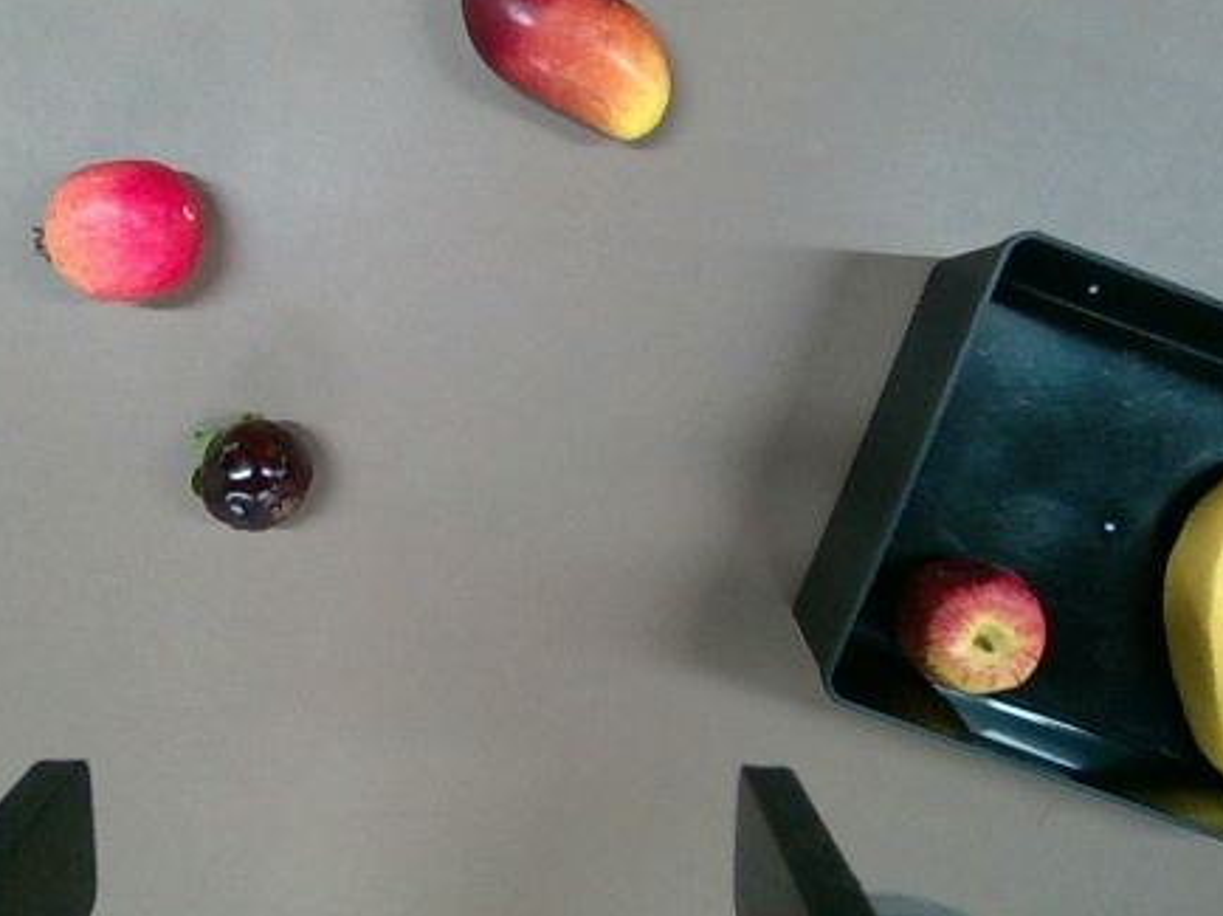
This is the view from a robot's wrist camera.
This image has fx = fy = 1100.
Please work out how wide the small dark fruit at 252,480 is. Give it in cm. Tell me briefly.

About 5.8 cm, judging by the image.

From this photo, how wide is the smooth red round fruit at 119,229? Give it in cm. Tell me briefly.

Close to 8.2 cm.

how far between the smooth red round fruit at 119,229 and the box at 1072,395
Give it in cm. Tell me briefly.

Approximately 52.0 cm.

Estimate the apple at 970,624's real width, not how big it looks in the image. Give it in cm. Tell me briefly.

7.3 cm, roughly.

